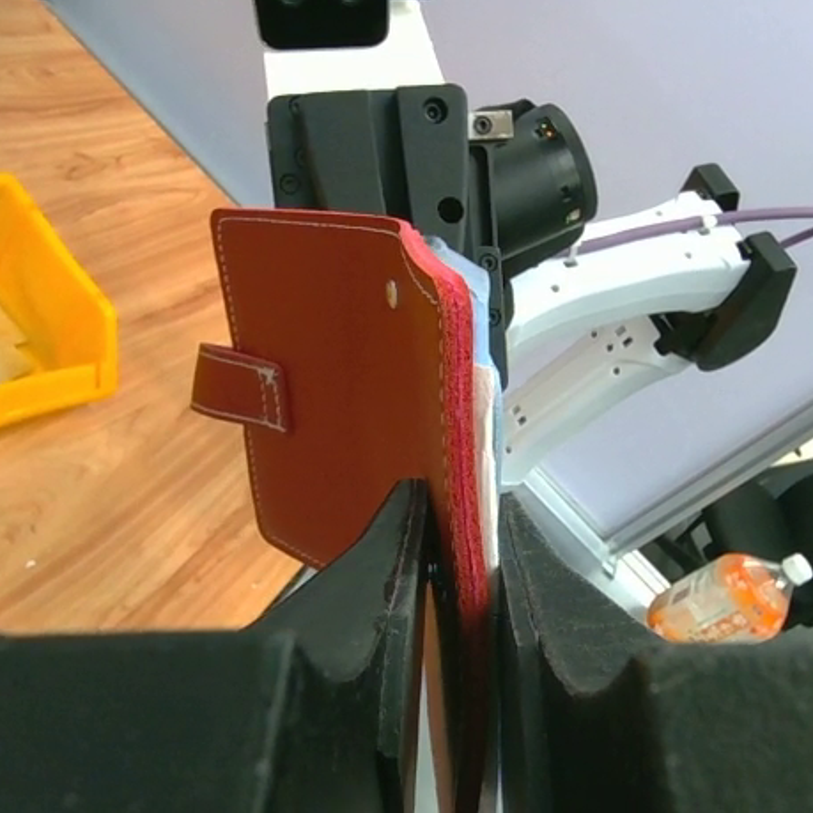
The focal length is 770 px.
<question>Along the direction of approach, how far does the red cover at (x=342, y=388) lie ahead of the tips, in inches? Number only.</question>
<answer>1.0</answer>
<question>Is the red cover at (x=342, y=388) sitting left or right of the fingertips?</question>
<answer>left</answer>
